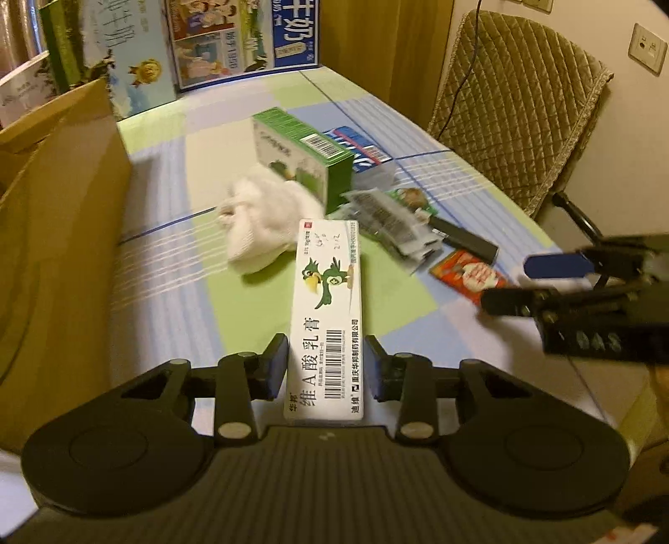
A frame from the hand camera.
**Need the farther of pixel x=184, y=195 and pixel x=494, y=172 from the camera.**
It's pixel x=494, y=172.

**depth from camera for pixel x=325, y=360
Measure in centimetres.**
About 14.4 cm from the camera.

**Could you estimate how far pixel x=424, y=280 is from the camera? Measure in centimetres.**
22.9 cm.

**What's the distance from my viewpoint to pixel x=96, y=175? Measure in centimetres.**
It's roughly 20.7 cm from the lens.

**If I drew a straight line from pixel x=184, y=195 to pixel x=494, y=172, how long would it be? Measure in centimetres.**
~72.6 cm

**What is the direct line distance between pixel x=96, y=175 and pixel x=424, y=280? Measure in centimetres.**
28.7 cm or so.

**For this image, is pixel x=90, y=183 less than 8 cm away from the camera?**
Nope.

